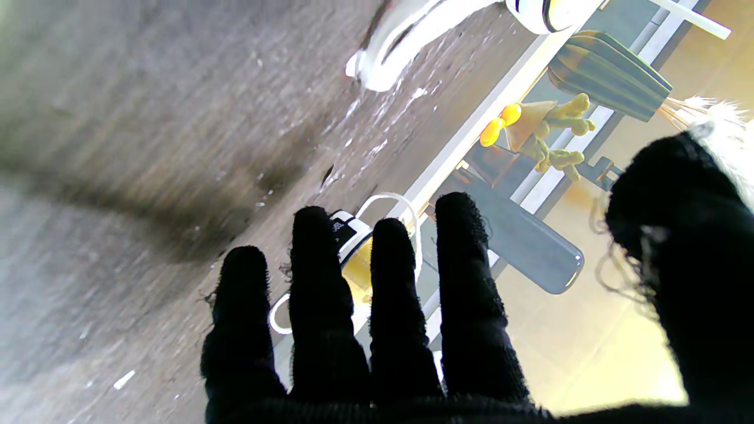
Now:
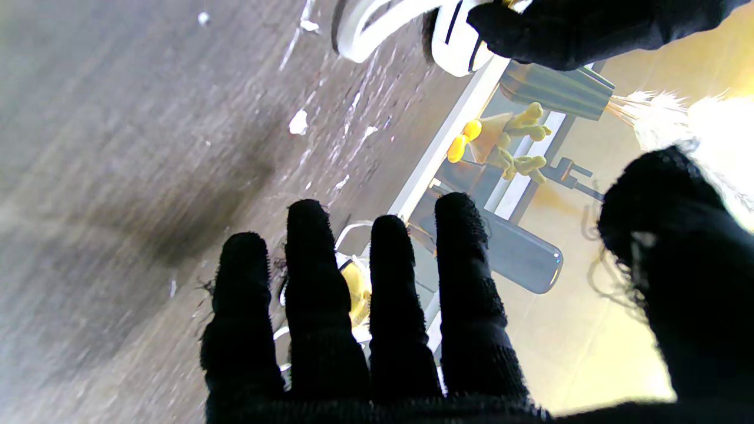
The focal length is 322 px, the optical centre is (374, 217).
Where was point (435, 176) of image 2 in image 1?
[463, 159]
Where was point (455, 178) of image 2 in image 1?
[485, 163]
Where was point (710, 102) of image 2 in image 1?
out of view
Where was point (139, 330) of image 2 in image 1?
[154, 275]
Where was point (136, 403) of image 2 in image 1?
[141, 352]
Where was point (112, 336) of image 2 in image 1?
[124, 278]
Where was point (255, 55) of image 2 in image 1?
out of view
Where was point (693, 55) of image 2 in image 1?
out of view
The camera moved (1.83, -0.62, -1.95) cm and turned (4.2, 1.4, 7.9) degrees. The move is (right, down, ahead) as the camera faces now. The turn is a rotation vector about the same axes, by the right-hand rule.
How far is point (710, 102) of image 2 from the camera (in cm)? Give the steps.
Same point in image 1: out of view, so can't triangulate
Depth ≈ 58.0 cm
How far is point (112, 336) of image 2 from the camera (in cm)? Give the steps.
Same point in image 1: (124, 278)
Lens distortion: small
Without the rotation = (124, 278) rotated by (-4.2, -1.4, -7.9) degrees = (119, 340)
Shift in x = 119 − 112 = 7 px, too small to triangulate
Depth ≈ 11.3 cm
